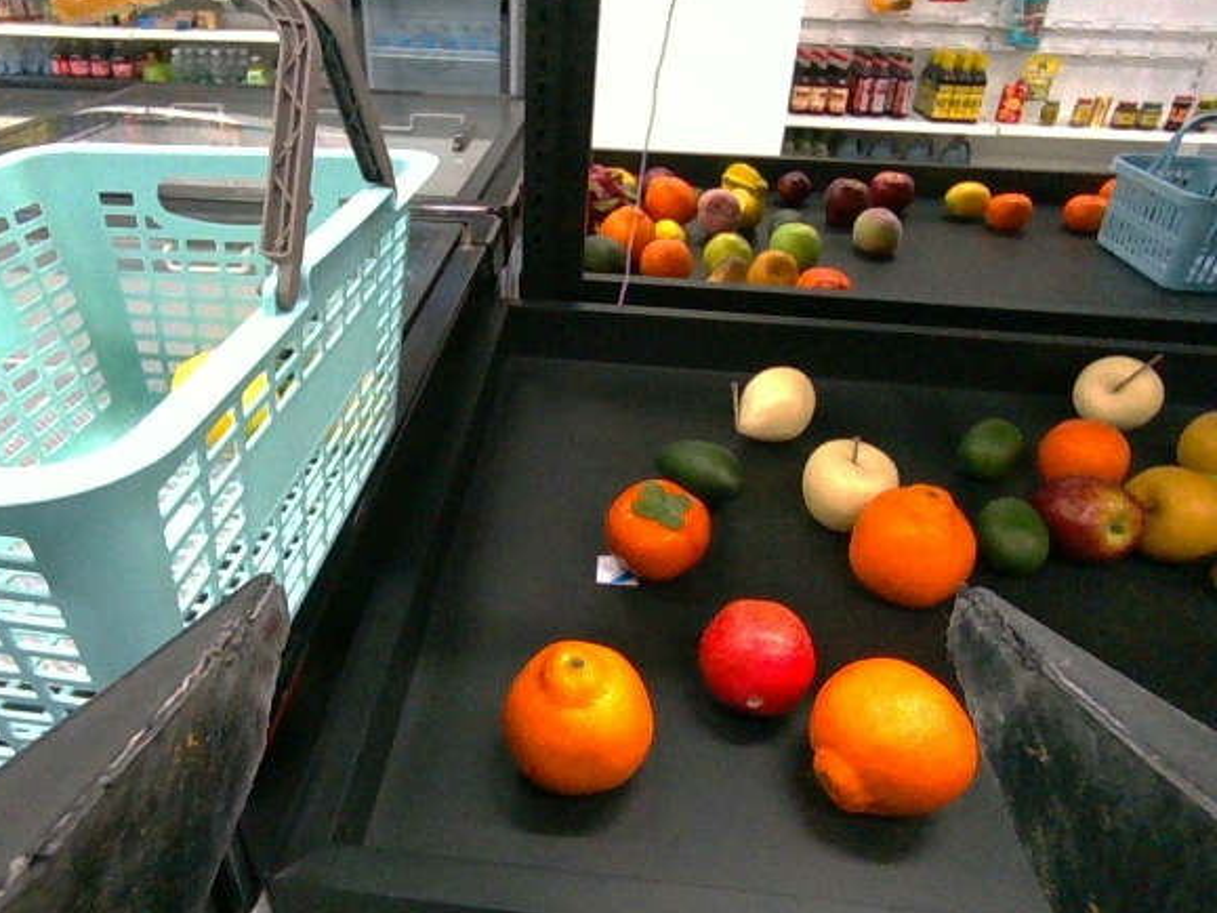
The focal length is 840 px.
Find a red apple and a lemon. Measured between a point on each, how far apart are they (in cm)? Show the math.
Red apple: at (757, 651), depth ≈ 56.1 cm
Lemon: at (967, 198), depth ≈ 163.5 cm
Offset across the image ≈ 91.9 cm
Depth offset = 163.5 - 56.1 = 107.4 cm
Straight-line distance = √(offset across the image² + depth offset²) = √(91.9² + 107.4²) = 141.4 cm
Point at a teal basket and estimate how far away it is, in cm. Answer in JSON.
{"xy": [70, 508], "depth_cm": 21.9}
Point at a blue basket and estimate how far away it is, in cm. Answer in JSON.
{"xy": [1159, 230], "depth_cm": 136.0}
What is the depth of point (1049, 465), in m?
0.838
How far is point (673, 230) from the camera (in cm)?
140.9
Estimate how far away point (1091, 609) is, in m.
0.694
